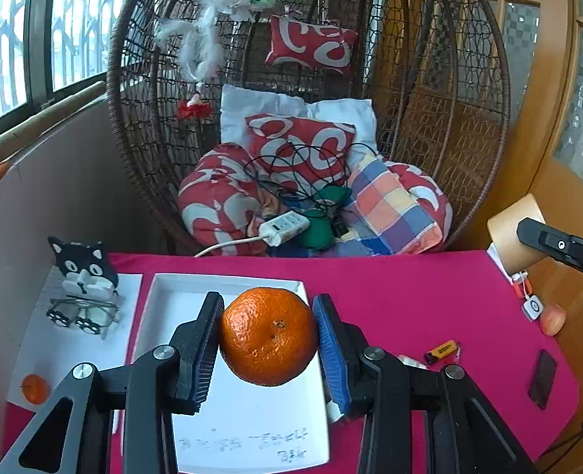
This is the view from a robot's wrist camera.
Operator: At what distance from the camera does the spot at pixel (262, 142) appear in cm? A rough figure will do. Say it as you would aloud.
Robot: Eighty-four centimetres
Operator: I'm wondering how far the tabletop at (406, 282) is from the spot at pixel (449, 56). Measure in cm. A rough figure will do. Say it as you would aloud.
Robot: Seventy-nine centimetres
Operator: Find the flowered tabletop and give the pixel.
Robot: Not in view
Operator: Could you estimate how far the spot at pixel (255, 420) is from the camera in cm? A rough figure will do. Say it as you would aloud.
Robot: Thirty-one centimetres
